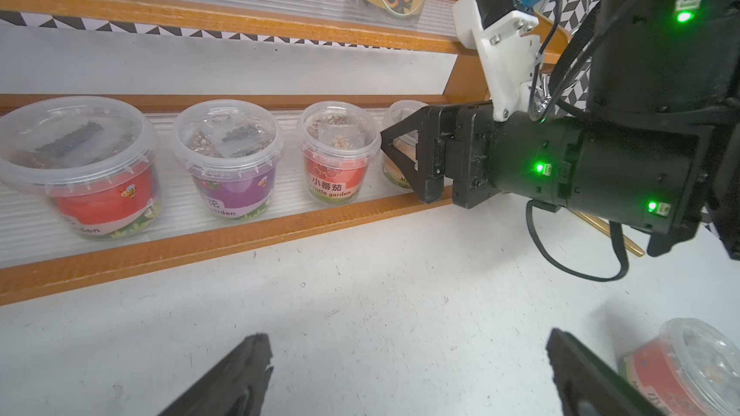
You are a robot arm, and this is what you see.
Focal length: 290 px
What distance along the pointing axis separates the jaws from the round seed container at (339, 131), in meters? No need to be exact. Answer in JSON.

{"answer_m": 0.18}

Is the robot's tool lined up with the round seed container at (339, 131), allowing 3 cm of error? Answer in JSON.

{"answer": false}

